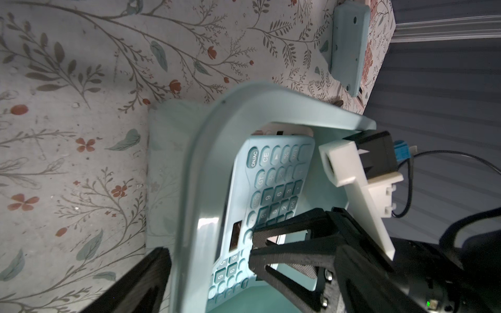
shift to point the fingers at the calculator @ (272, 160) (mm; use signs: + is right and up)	[21, 9]
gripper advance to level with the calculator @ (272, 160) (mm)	85
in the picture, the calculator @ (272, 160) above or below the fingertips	above
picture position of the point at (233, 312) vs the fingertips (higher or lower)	lower
